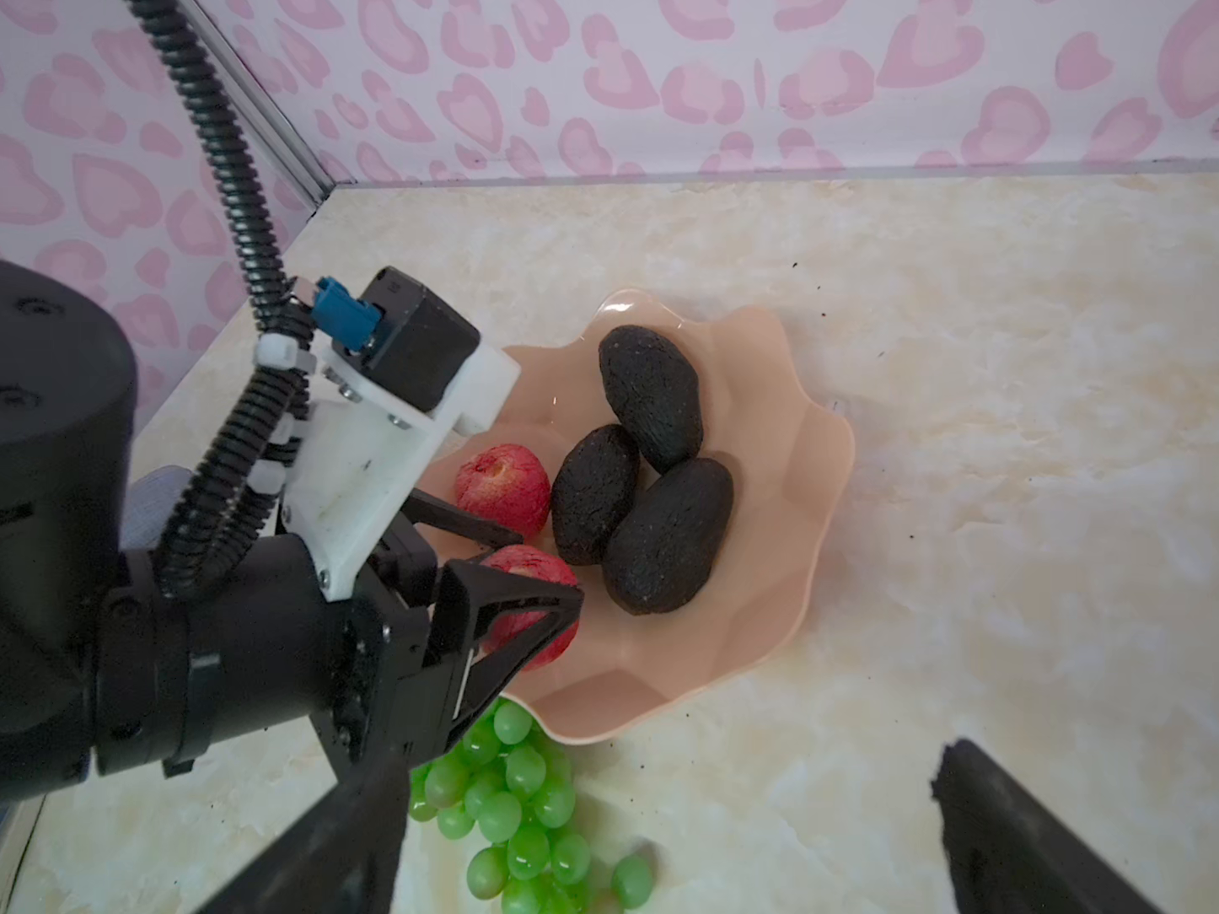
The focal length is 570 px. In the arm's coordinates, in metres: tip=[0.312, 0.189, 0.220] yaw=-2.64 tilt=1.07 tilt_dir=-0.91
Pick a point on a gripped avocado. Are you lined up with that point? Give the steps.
Gripped avocado: at (597, 480)
Where the gripper would land if lowered straight down: (784, 820)
Gap right in the image ~ -0.083 m
Gap up in the image ~ 0.156 m
Image right, in the arm's axes = (cos(yaw), sin(yaw)) = (cos(-2.64), sin(-2.64)) = (-0.877, -0.481)
Image up, in the arm's axes = (-sin(yaw), cos(yaw)) = (0.481, -0.877)
Move = gap right * image right + gap up * image up = -0.083 * (-0.877, -0.481) + 0.156 * (0.481, -0.877) = (0.148, -0.097) m
New position = tip + move = (0.312, 0.189) + (0.148, -0.097) = (0.460, 0.092) m
Length of the move = sqrt(0.148**2 + (-0.097)**2) = 0.177 m
Lined up (within 0.02 m)? 0.177 >= 0.02, so no
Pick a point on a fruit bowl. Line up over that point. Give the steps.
Fruit bowl: at (636, 663)
Where the gripper would land if lowered straight down: (784, 820)
Gap right in the image ~ -0.066 m
Gap up in the image ~ 0.066 m
Image right, in the arm's axes = (cos(yaw), sin(yaw)) = (cos(-2.64), sin(-2.64)) = (-0.877, -0.481)
Image up, in the arm's axes = (-sin(yaw), cos(yaw)) = (0.481, -0.877)
Move = gap right * image right + gap up * image up = -0.066 * (-0.877, -0.481) + 0.066 * (0.481, -0.877) = (0.090, -0.026) m
New position = tip + move = (0.312, 0.189) + (0.090, -0.026) = (0.402, 0.163) m
Length of the move = sqrt(0.090**2 + (-0.026)**2) = 0.094 m
Lined up before moving (within 0.02 m)? 0.094 >= 0.02, so no
